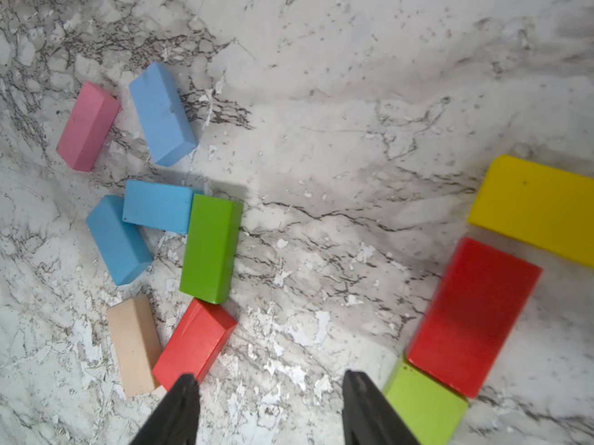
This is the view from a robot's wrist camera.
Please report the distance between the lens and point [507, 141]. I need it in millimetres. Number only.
155
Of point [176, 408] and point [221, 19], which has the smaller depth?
point [176, 408]
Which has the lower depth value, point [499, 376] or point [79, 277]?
point [499, 376]
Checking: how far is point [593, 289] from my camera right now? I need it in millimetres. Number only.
145
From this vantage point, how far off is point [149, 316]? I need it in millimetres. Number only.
209
